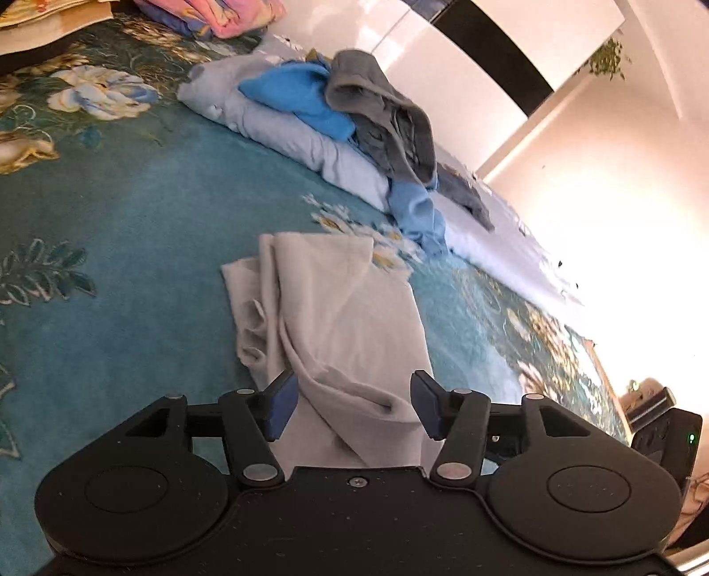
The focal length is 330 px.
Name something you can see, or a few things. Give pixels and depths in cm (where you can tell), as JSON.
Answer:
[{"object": "folded light blue quilt", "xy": [282, 137], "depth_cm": 43.2}, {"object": "teal flowered bedspread", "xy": [110, 230], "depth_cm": 20.6}, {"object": "folded pale grey garment", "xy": [336, 310]}]

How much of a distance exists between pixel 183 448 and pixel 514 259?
827 millimetres

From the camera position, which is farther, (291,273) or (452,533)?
(291,273)

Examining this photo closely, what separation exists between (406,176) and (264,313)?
34.3 centimetres

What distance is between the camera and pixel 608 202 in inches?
81.89

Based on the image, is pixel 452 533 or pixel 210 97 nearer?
pixel 452 533

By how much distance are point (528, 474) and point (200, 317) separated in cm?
22.5

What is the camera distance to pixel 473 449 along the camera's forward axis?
0.067 meters

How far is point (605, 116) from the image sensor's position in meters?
2.189

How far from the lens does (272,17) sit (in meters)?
0.859

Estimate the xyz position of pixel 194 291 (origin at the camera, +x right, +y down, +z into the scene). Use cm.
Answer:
(-12.6, -0.3, 23.0)

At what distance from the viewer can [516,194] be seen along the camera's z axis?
119.97 inches

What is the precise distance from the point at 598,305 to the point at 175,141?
102.01 inches

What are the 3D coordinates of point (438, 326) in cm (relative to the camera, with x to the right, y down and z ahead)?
(10.3, 4.0, 42.4)

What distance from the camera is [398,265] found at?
469 mm

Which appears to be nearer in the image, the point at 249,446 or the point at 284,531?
the point at 284,531

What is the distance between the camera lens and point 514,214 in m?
1.580

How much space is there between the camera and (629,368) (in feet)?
5.309
